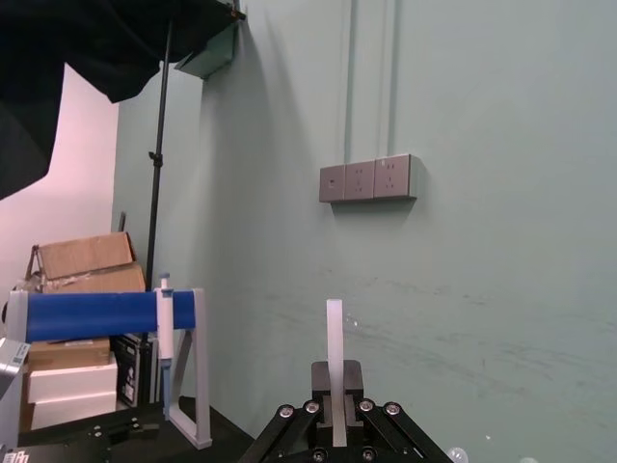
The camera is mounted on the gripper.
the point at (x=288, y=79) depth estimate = 1.121 m
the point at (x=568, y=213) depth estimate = 0.586 m
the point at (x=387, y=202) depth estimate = 0.842 m
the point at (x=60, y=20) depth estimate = 1.066 m
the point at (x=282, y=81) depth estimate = 1.145 m
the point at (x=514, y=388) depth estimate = 0.631 m
